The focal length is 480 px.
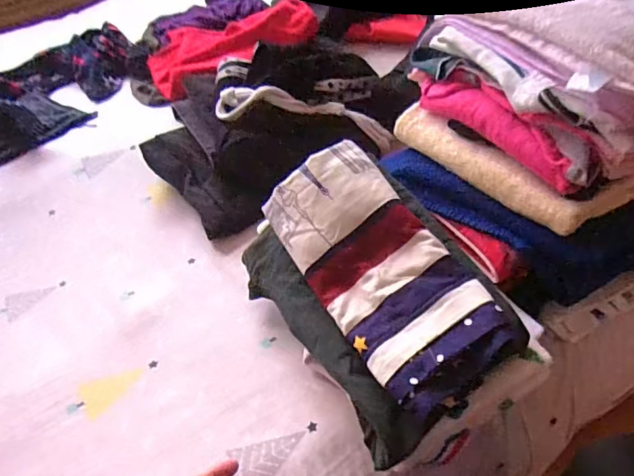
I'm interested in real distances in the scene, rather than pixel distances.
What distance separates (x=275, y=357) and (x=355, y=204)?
0.20 meters

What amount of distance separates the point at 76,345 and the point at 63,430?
11.4cm

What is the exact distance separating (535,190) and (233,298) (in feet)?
1.26

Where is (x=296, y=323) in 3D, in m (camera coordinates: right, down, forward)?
(-0.022, 0.093, 0.518)

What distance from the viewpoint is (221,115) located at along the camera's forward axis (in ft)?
2.44

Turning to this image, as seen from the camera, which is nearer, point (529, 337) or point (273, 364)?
point (529, 337)

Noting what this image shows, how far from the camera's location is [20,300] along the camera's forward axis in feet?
2.22

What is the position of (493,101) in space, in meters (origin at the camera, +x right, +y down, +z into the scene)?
(0.198, -0.153, 0.538)

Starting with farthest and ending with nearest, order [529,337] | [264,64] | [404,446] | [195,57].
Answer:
[195,57]
[264,64]
[529,337]
[404,446]

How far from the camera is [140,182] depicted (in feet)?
2.57

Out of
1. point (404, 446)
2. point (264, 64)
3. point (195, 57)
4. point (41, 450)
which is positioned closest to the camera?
point (404, 446)

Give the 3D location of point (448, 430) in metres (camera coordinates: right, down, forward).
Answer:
(0.122, 0.179, 0.445)

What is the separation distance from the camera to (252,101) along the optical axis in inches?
28.69

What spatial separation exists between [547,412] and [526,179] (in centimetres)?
26.6

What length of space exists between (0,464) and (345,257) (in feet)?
1.41

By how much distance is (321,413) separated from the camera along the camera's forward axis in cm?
50.6

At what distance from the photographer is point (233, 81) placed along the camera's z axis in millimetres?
788

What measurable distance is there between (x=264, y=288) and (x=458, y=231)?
0.24 meters

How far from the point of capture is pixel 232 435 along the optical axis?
1.661 feet

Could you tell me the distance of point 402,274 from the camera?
0.47 m

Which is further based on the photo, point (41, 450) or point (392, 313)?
point (41, 450)

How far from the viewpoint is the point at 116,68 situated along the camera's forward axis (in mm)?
1061

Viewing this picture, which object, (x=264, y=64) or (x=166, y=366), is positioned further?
(x=264, y=64)
